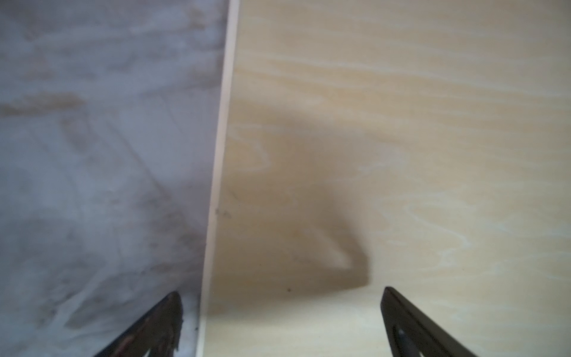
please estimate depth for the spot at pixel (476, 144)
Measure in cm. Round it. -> 10 centimeters.
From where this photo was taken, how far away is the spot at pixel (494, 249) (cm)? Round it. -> 12 centimeters.
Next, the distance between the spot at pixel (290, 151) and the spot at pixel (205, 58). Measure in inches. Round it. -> 2 inches.
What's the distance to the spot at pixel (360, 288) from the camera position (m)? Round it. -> 0.11 meters.
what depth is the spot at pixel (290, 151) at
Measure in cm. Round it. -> 9 centimeters.
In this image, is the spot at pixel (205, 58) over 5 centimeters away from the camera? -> Yep.
